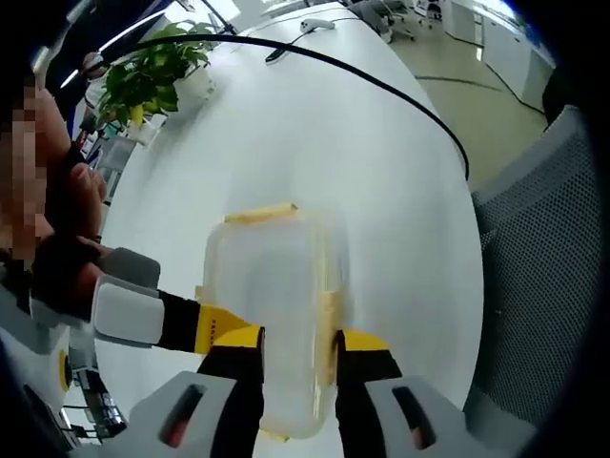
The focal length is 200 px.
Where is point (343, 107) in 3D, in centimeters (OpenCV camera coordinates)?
(6.0, -18.9, 25.0)

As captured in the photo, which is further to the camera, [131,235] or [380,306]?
[131,235]

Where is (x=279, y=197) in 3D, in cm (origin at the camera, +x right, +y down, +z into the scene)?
(-2.8, -4.6, 24.1)

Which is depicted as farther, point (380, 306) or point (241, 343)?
point (380, 306)

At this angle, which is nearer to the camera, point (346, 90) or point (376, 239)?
point (376, 239)

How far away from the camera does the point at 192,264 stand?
0.27 m

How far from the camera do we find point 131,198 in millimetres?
488

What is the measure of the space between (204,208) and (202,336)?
255 mm

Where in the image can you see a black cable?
(383,85)

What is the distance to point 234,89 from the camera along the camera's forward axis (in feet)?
1.33

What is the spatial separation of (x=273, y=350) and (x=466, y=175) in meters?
0.29

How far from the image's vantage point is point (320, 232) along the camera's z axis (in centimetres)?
20.9

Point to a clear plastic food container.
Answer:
(275, 315)

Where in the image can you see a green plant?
(152,72)

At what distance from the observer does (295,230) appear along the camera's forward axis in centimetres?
22.0

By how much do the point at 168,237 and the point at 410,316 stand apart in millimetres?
390

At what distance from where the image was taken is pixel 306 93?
0.29 metres

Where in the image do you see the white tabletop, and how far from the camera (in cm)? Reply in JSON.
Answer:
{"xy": [381, 161], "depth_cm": 20.6}

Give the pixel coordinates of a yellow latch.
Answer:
[260,213]

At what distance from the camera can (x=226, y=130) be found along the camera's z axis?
34.2 cm

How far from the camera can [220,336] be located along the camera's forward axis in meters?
0.09

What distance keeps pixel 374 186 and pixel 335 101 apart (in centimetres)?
16.7
